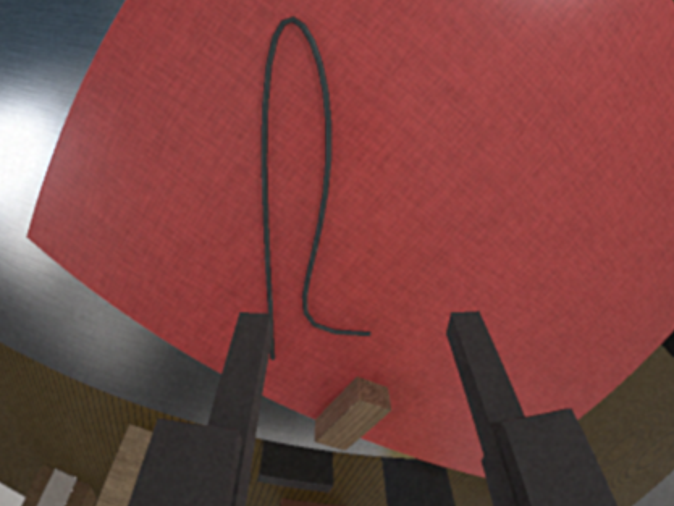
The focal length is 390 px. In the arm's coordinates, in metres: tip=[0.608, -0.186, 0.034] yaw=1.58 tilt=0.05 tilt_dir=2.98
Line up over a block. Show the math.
Block: at (353, 414)
Going straight down, the gripper lands at: (348, 203)
Error right in the picture ≈ 0.007 m
Error up in the picture ≈ -0.164 m
Picture right, in the arm's axes = (cos(yaw), sin(yaw)) = (cos(1.58), sin(1.58)) = (-0.009, 1.000)
Picture up, in the arm's axes = (-sin(yaw), cos(yaw)) = (-1.000, -0.009)
Move = error right × picture right + error up × picture up = 0.007 × (-0.009, 1.000) + (-0.164) × (-1.000, -0.009) = (0.164, 0.008) m
Goal = tip + move = (0.608, -0.186) + (0.164, 0.008) = (0.772, -0.178) m
Distance to move = √(0.164² + 0.008²) = 0.164 m
Lined up before moving (within 0.02 m)? 0.164 ≥ 0.02, so no
